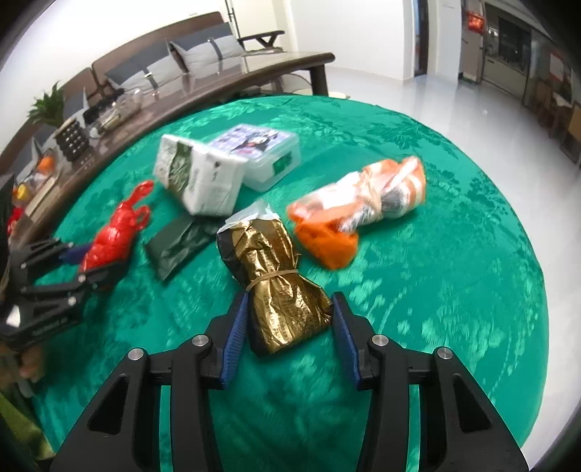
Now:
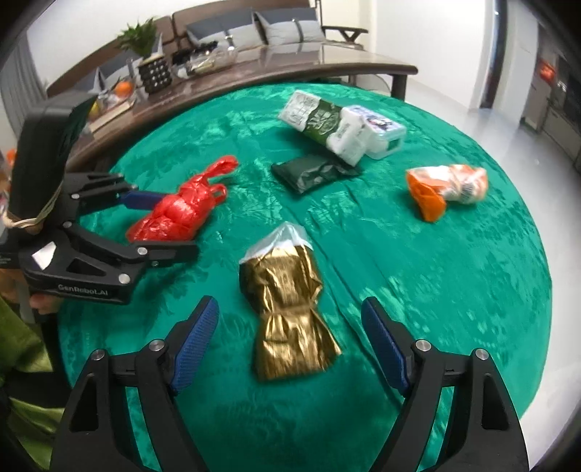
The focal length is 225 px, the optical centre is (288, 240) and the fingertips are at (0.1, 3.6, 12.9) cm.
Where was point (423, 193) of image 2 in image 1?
[314, 236]
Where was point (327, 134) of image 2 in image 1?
[183, 189]
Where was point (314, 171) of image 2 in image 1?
[176, 244]
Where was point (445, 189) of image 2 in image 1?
[349, 218]
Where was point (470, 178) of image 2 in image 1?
[394, 179]
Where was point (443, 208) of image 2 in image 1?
[353, 246]
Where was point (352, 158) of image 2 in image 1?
[221, 207]
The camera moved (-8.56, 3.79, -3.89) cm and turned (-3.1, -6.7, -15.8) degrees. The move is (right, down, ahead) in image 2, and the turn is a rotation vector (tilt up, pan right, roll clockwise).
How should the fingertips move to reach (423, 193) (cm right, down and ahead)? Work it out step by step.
Match in image 1: (314, 236)
Lens distortion: too large to triangulate
Depth by eye ≈ 16.5 cm
Right of the camera ≈ 11.6 cm
Down from the camera ≈ -4.0 cm
Offset = (right, down, depth) − fingertips = (11.6, -4.0, 16.5) − (0.1, 3.6, 12.9) = (11.5, -7.6, 3.6) cm
Between the fingers? no
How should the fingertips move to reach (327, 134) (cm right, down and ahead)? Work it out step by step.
Match in image 1: (183, 189)
Lens distortion: too large to triangulate
Depth by eye ≈ 19.9 cm
Right of the camera ≈ 3.8 cm
Down from the camera ≈ -10.4 cm
Offset = (right, down, depth) − fingertips = (3.8, -10.4, 19.9) − (0.1, 3.6, 12.9) = (3.7, -14.0, 7.0) cm
Between the fingers? no
